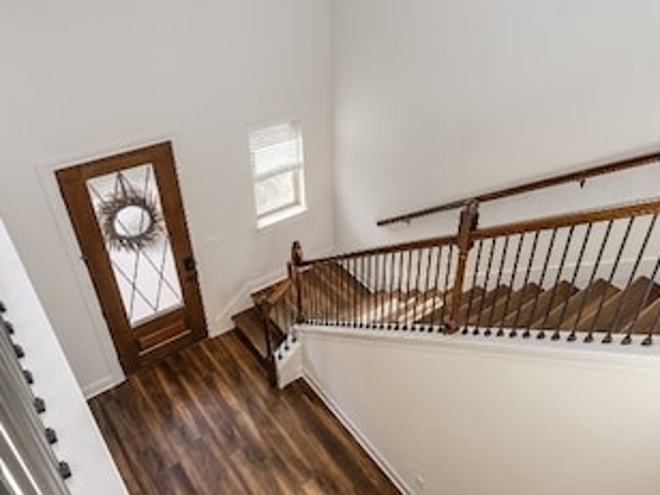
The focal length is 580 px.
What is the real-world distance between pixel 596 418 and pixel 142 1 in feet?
12.5

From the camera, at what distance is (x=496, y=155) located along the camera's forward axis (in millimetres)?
3890

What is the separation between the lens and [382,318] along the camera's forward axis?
14.4 feet

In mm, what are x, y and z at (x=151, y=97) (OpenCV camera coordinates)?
(-1278, -1119, 4469)

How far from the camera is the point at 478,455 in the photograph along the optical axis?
334 cm

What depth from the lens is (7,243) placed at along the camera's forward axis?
2.18 meters

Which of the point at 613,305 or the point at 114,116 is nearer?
the point at 613,305

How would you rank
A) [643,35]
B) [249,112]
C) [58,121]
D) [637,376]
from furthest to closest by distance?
[249,112] > [58,121] > [643,35] > [637,376]

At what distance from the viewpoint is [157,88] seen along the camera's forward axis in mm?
4463

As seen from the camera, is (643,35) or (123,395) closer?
(643,35)

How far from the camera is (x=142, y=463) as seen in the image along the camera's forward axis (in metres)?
4.76

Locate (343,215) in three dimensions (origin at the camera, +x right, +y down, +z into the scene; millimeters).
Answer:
(187, -352, 6157)

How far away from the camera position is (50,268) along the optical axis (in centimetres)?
467

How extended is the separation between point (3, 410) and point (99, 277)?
4.15 metres

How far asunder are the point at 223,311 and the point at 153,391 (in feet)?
3.08

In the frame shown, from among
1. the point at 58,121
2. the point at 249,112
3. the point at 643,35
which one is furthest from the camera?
the point at 249,112

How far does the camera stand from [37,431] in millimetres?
1400

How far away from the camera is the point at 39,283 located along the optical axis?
4683 millimetres

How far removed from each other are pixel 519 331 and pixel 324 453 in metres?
2.50

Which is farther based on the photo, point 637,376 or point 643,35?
point 643,35

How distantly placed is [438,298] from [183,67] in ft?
8.42

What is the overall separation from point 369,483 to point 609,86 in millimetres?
3307

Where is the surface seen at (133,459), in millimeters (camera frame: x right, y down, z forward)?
(-1443, 1600, 4794)
